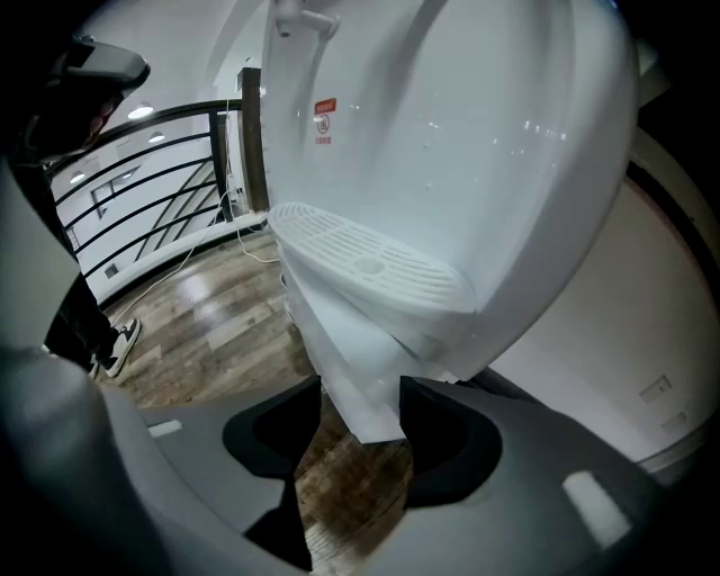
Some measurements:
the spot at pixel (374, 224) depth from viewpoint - 14 cm
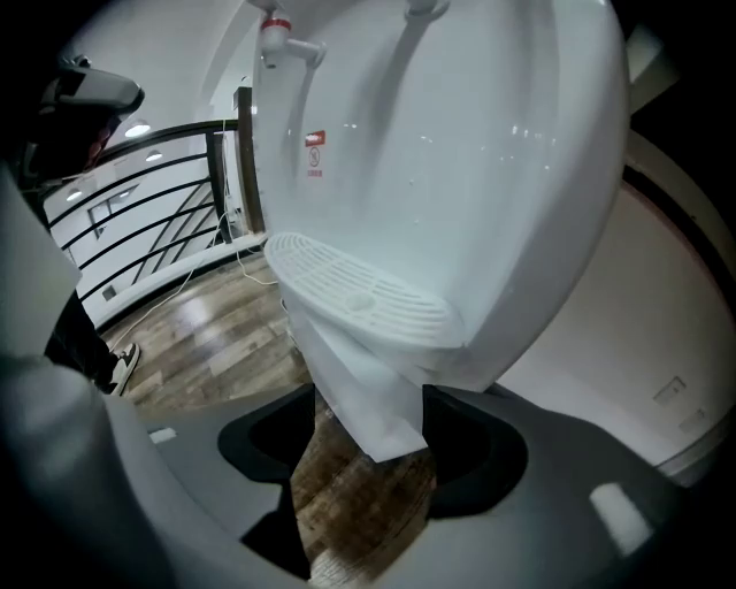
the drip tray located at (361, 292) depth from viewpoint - 12 cm
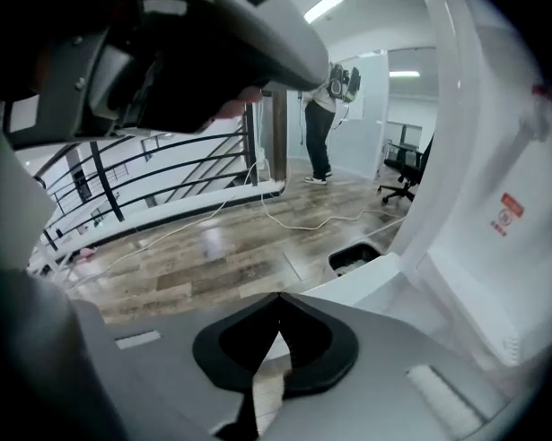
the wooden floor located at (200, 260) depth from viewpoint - 71 cm
